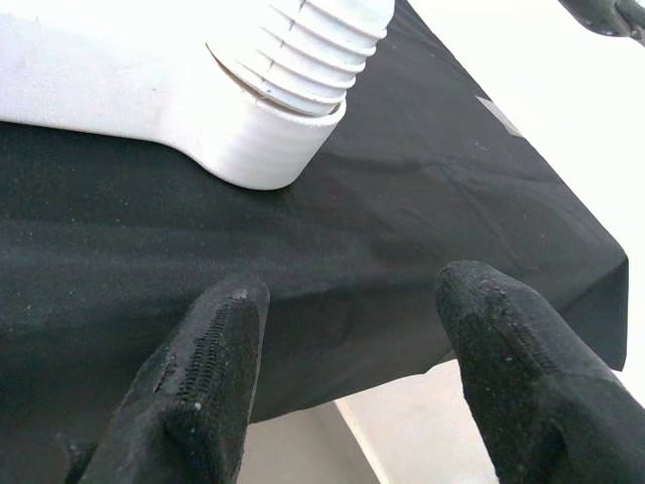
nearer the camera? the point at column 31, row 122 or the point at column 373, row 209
the point at column 31, row 122
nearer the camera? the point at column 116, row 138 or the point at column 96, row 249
the point at column 96, row 249
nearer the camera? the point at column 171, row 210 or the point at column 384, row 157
the point at column 171, row 210
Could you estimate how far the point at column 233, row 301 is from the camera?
8.0 cm
